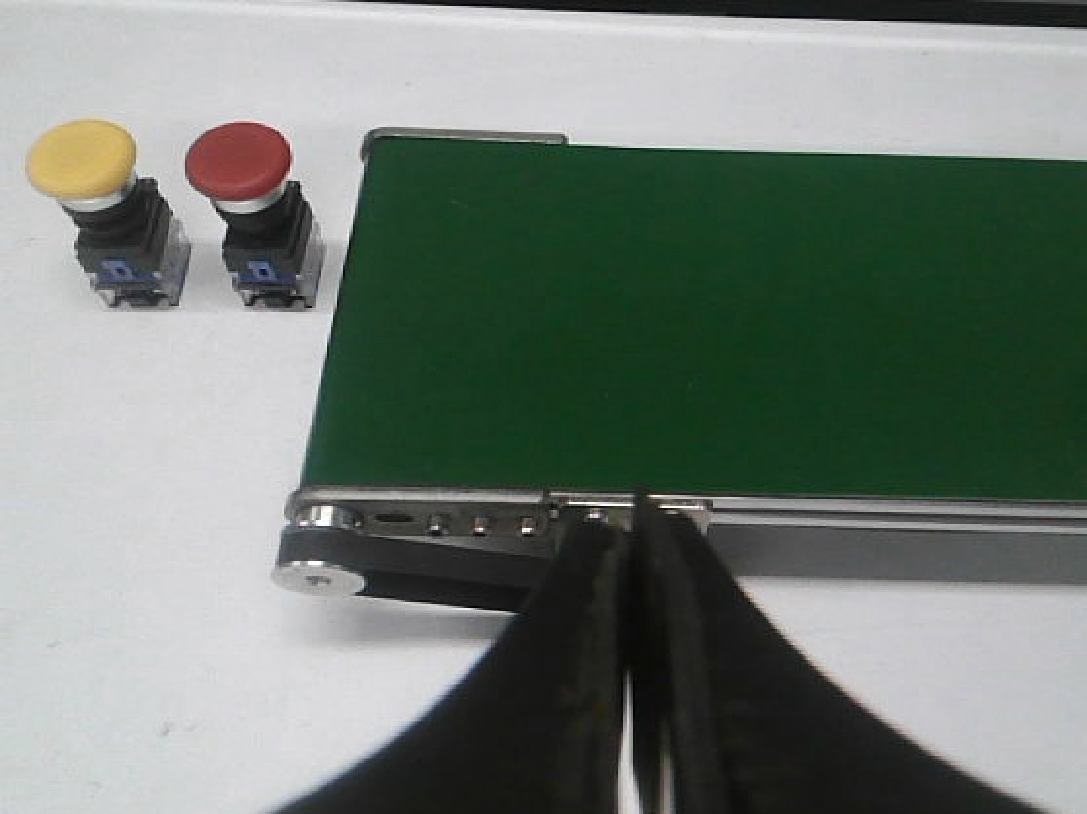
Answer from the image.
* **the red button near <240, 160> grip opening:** 4 cm.
